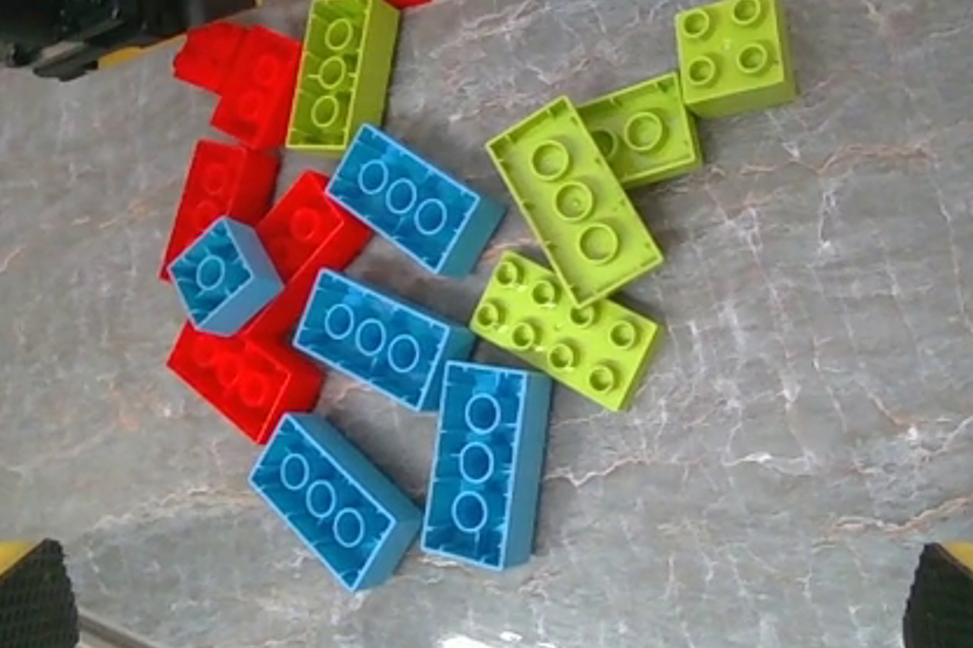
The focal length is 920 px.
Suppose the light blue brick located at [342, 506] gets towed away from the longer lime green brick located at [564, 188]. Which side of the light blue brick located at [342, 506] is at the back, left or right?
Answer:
right
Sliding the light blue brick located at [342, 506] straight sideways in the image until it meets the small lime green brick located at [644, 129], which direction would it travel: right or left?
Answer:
right
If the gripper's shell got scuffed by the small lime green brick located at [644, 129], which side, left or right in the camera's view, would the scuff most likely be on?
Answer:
right
